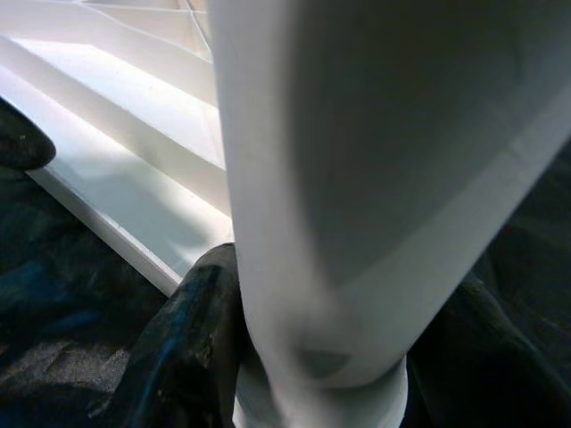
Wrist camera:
> what is distance of the point at column 139, row 270 to the camera
Tell me briefly.
Roughly 0.153 m.
> How far away does the point at column 103, row 239 sit from the point where this was shot? Tell me briefly.
Close to 0.162 m.
> How far from the camera would you say the point at column 176, row 339 is? Tell me briefly.
0.058 m.
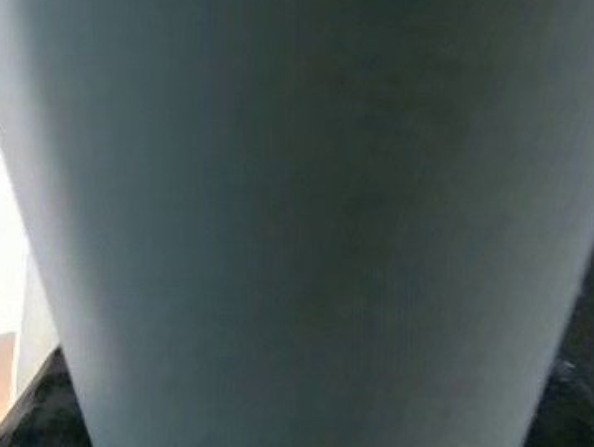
> what is distance of the point at column 88, row 40 to the camera
Tell me briefly.
Roughly 0.040 m.
> How far away does the point at column 482, row 318 sit from the point where this was shot? Tell me briefly.
Close to 0.051 m.
> How far from the camera would you say the point at column 475, row 75 is? Tell me briefly.
0.041 m.
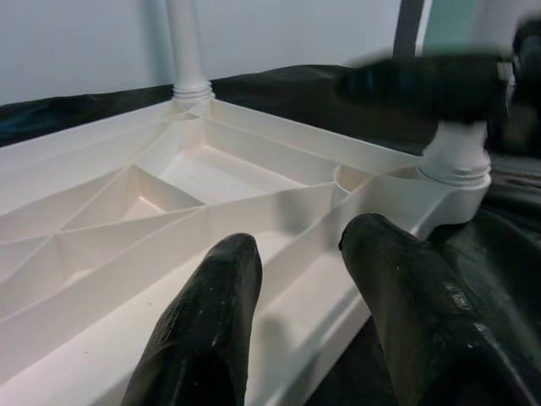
> what is distance of the point at column 291, row 201 to the camera
Tell me briefly.
Roughly 0.239 m.
> How far away does the point at column 325, row 337 sit from the point where this was shot? Tell me briefly.
Close to 0.139 m.
> How far from the camera would you say the point at column 177, row 266 is? Tell me briefly.
0.209 m.
